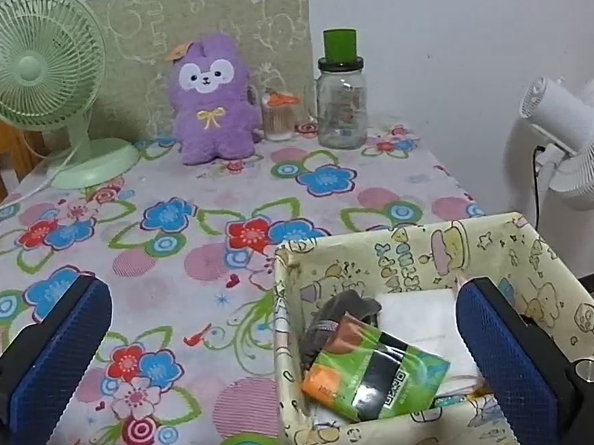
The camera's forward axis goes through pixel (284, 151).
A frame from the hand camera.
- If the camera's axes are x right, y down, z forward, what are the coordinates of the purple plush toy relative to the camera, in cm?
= [-10.3, -6.8, 64.3]
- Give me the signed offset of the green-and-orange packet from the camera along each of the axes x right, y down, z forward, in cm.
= [4.8, 12.1, 21.2]
